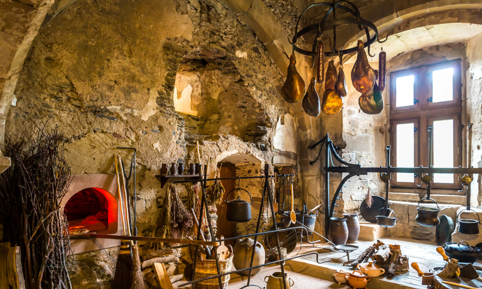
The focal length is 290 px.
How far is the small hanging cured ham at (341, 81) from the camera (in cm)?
294.3
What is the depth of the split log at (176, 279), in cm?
335.2
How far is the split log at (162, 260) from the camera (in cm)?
312.5
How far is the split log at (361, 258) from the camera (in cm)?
387.1
